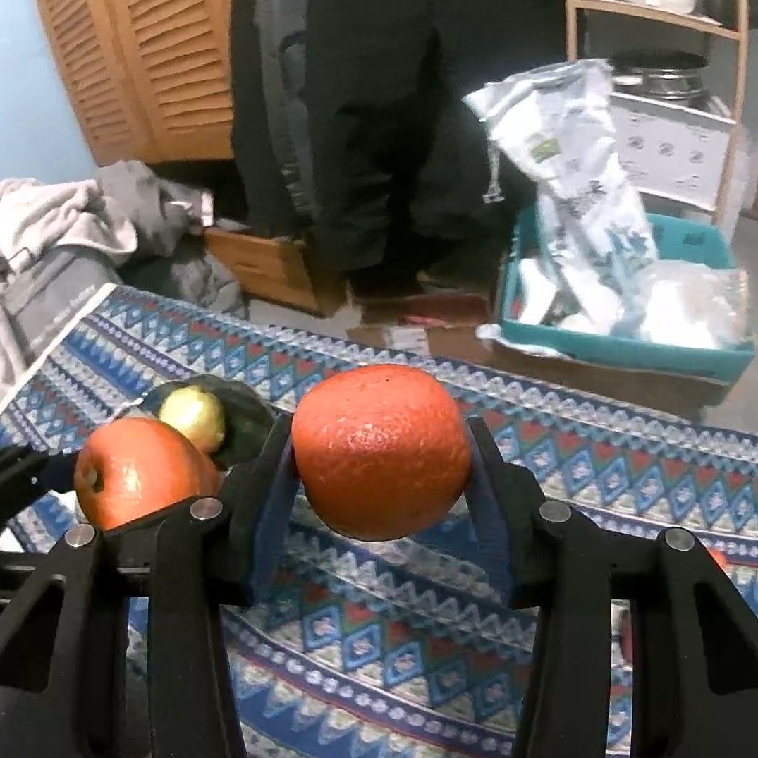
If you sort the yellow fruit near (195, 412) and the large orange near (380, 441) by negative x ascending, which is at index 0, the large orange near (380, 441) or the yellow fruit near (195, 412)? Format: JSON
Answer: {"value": "the large orange"}
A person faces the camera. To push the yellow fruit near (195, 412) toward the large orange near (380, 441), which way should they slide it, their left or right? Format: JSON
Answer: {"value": "left"}
